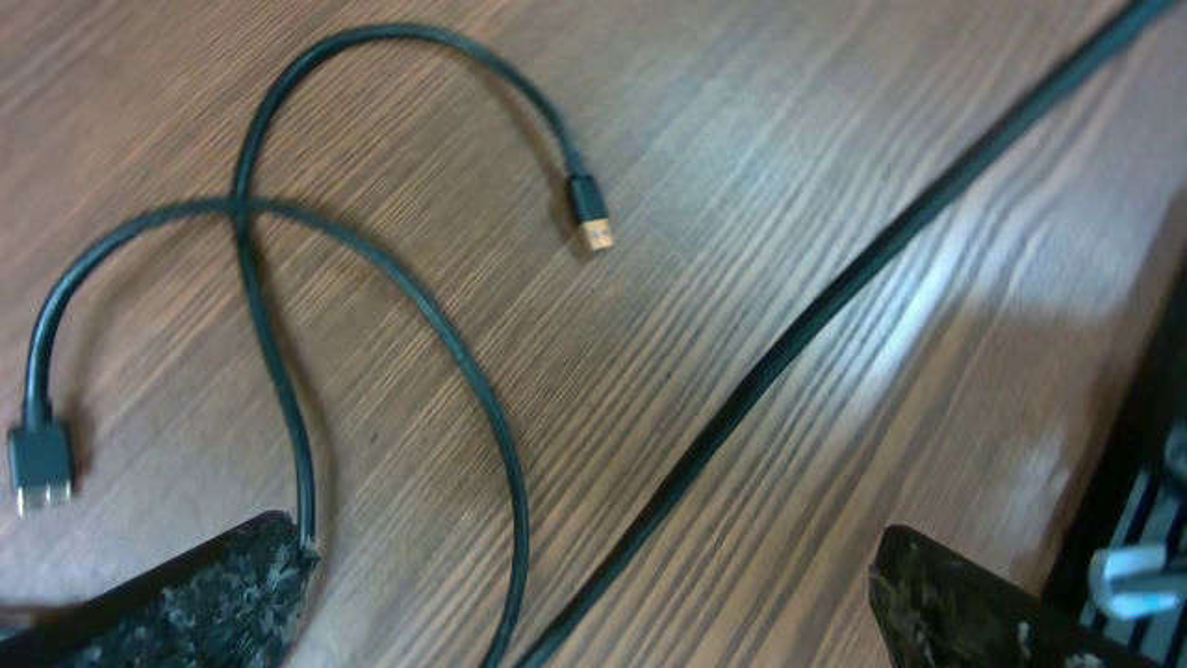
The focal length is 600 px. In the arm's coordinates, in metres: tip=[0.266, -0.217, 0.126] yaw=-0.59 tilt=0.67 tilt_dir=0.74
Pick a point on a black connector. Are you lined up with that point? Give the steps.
Black connector: at (39, 457)
Going straight down, the gripper lands at: (523, 492)
Gap right in the picture ≈ -0.154 m
Gap up in the picture ≈ 0.010 m
Picture right, in the arm's axes = (cos(yaw), sin(yaw)) = (cos(-0.59), sin(-0.59)) = (0.831, -0.556)
Picture up, in the arm's axes = (-sin(yaw), cos(yaw)) = (0.556, 0.831)
Move = gap right × picture right + gap up × picture up = -0.154 × (0.831, -0.556) + 0.010 × (0.556, 0.831) = (-0.122, 0.094) m
Goal = tip + move = (0.266, -0.217) + (-0.122, 0.094) = (0.144, -0.123) m
Length of the move = √((-0.122)² + 0.094²) = 0.154 m
Lined up (within 0.02 m)? 0.154 ≥ 0.02, so no
